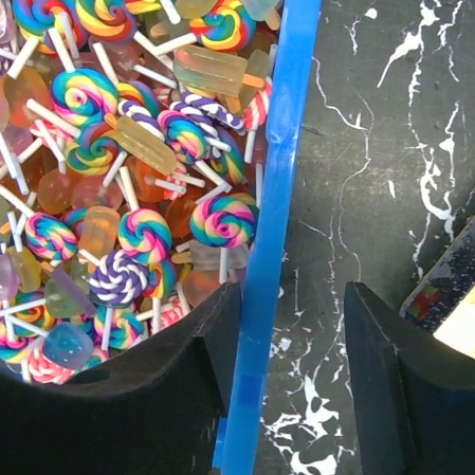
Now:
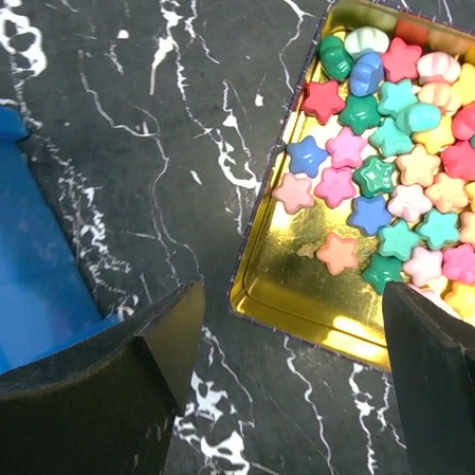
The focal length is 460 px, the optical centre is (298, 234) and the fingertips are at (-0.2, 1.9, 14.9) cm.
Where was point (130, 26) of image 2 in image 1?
[382, 8]
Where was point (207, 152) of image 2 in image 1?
[412, 168]
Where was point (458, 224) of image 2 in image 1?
out of view
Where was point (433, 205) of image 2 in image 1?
out of view
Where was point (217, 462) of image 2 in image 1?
out of view
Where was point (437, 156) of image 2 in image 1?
out of view
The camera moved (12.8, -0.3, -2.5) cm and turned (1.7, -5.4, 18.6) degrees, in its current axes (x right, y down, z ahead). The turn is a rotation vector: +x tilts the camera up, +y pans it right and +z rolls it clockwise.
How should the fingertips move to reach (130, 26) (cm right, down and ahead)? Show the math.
In image 1: (382, 8)
Lens distortion: small
With the camera's turn undone = (382, 8) rotated by (-1.7, 5.4, -18.6) degrees = (350, 0)
Shift in x = 350 - 130 = 220 px
Pixels from centre = 350 - 298 = 52 px
Depth = (focal length × move right - pixels from centre × move ahead) / shift = (460 × 12.8 - 52 × (-2.5)) / 220 = (5888 - (-130)) / 220 = 6018 / 220 = 27.4 cm
Right of the camera = (x - centre x) × depth / focal length = (130 - 298) × 27.4 / 460 = -10.0 cm
Down from the camera = (y - centre y) × depth / focal length = (26 - 234) × 27.4 / 460 = -12.4 cm
From the fingertips = (right, down, depth) - fingertips = (-10.0, -12.4, 27.4) - (-0.2, 1.9, 14.9) = (-9.8, -14.3, 12.5) cm
Between the fingers? no
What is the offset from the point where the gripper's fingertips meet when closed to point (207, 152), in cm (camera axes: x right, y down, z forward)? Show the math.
In image 1: (412, 168)
Lens distortion: small
With the camera's turn undone = (412, 168) rotated by (-1.7, 5.4, -18.6) degrees = (432, 140)
Shift in x = 432 - 207 = 225 px
Pixels from centre = 432 - 298 = 134 px
Depth = (focal length × move right - pixels from centre × move ahead) / shift = (460 × 12.8 - 134 × (-2.5)) / 225 = (5888 - (-335)) / 225 = 6223 / 225 = 27.7 cm
Right of the camera = (x - centre x) × depth / focal length = (207 - 298) × 27.7 / 460 = -5.5 cm
Down from the camera = (y - centre y) × depth / focal length = (152 - 234) × 27.7 / 460 = -4.9 cm
From the fingertips = (right, down, depth) - fingertips = (-5.5, -4.9, 27.7) - (-0.2, 1.9, 14.9) = (-5.3, -6.8, 12.8) cm
Between the fingers? no
